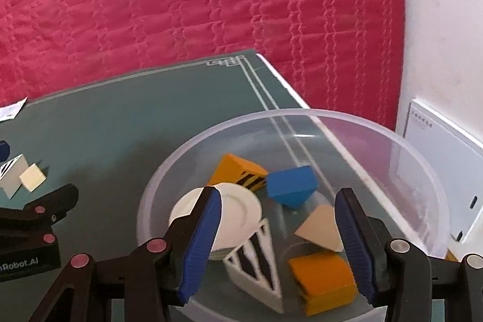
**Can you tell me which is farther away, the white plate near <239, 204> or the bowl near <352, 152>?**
bowl

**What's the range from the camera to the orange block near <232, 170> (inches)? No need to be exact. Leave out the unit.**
9

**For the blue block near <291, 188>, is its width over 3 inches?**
no

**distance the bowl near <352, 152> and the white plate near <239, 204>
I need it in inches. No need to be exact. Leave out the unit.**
5

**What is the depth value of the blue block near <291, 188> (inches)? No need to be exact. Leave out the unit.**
8

